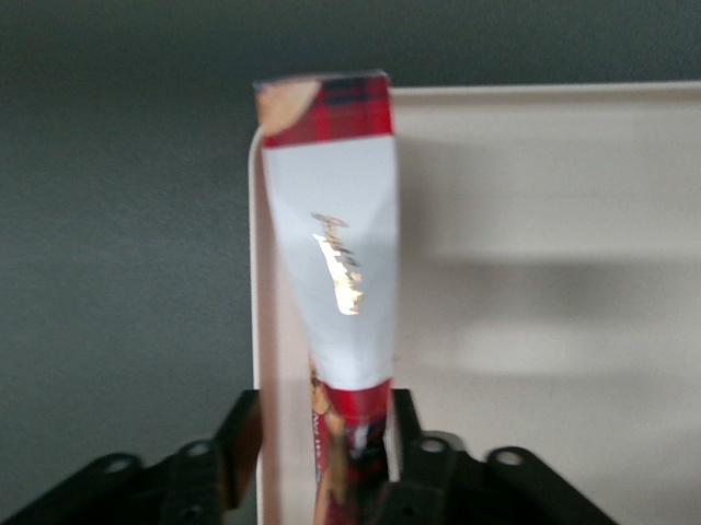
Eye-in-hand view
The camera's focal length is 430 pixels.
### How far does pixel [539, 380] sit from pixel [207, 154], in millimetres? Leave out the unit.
199

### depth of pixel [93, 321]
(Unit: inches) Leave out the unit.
8.7

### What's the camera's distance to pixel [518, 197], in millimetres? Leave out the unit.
203

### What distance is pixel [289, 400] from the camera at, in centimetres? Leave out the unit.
21.8

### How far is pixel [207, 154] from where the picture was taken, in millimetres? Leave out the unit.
212

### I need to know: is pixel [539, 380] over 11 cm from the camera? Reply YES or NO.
YES

